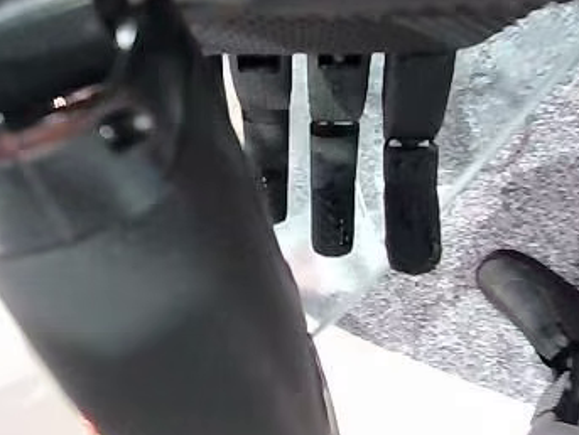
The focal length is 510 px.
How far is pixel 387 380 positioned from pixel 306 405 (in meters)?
0.668

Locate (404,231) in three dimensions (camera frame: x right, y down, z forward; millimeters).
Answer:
(32, 4, 140)

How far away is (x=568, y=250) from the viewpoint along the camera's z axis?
530 mm

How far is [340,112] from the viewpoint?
15.1 cm

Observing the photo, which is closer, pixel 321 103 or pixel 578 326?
pixel 321 103

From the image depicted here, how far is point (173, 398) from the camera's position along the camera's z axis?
0.072 metres

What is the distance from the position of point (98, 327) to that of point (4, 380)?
1.058ft

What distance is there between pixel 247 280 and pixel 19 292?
0.091 feet

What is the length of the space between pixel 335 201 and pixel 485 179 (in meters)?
0.430

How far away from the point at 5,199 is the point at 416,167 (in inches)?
4.21

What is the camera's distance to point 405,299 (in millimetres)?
653

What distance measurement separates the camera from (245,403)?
0.257 feet

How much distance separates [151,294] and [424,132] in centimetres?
9.9

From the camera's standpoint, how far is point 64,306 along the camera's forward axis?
0.062 metres

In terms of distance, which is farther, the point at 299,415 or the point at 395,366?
the point at 395,366

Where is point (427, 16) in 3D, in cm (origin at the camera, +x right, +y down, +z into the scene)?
(1.8, -2.7, 6.6)

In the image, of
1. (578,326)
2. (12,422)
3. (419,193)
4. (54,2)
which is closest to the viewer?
(54,2)

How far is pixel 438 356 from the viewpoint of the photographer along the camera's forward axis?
0.652 m

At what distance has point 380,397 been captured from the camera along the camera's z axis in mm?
730

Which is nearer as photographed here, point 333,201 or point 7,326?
point 333,201

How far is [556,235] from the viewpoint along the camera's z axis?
0.531 meters

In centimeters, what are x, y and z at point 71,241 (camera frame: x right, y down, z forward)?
(-2.4, 0.3, 5.7)

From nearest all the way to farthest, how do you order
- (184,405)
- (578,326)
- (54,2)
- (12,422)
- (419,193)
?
(54,2) < (184,405) < (419,193) < (12,422) < (578,326)
